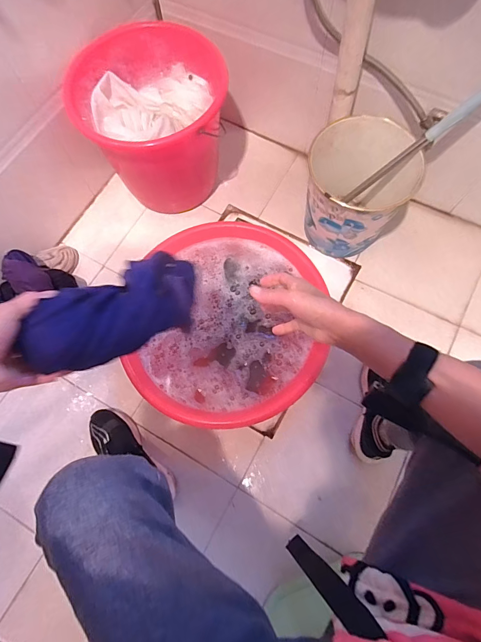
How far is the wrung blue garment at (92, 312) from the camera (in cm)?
39.8
